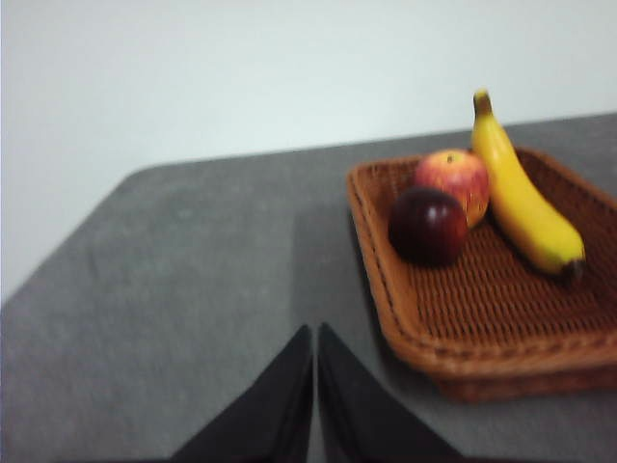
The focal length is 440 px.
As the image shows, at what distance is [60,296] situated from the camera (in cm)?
40.6

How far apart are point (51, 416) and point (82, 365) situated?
4.5cm

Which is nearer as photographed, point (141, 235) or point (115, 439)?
point (115, 439)

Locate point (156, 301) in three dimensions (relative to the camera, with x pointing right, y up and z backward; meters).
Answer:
(-0.139, -0.061, -0.384)

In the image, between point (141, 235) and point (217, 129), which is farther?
point (217, 129)

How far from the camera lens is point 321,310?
0.350 meters

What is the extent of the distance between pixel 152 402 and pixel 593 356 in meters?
0.253

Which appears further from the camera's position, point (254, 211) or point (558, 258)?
point (254, 211)

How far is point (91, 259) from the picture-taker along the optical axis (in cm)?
46.4

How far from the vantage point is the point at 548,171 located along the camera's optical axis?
404 millimetres

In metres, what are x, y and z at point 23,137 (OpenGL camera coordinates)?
(-0.458, 0.149, -0.689)

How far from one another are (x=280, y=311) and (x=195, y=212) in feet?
0.801

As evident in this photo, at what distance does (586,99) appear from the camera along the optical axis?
0.731 m

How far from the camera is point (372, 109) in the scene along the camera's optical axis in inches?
28.11

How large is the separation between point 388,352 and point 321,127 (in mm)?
495

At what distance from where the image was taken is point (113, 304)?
1.266 ft

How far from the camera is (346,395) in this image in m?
0.084

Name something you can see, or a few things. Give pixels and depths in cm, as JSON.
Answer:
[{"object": "dark purple-red fruit", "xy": [429, 227], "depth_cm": 34.0}, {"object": "red apple", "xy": [455, 179], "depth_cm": 38.0}, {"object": "banana", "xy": [521, 193], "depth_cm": 37.9}]
